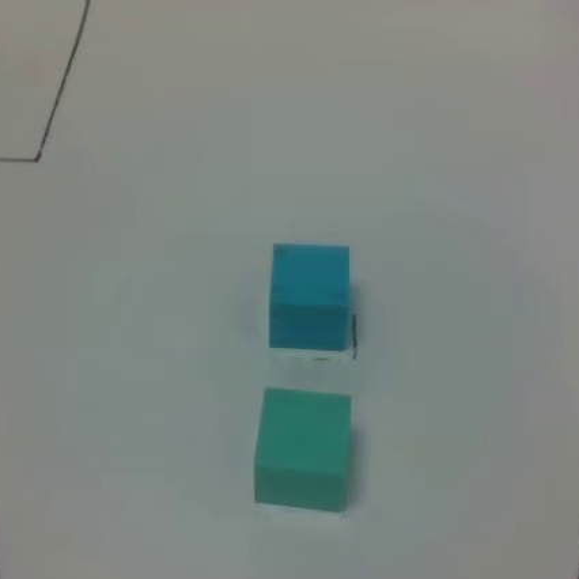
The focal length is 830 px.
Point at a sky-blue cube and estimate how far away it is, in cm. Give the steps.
Position in the image: (309, 292)
Opposite edges: (309, 349), (313, 245)
Size in the image = √((313 − 309)² + (349 − 245)²) = 104 px
True size ≈ 5.4 cm
Distance = focal length × true size / size in the image = 830 × 5.4 / 104 = 43.1 cm
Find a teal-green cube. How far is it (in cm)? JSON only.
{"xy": [303, 446], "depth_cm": 36.7}
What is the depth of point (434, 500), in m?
0.387
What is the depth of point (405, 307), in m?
0.459
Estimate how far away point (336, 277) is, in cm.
42.3
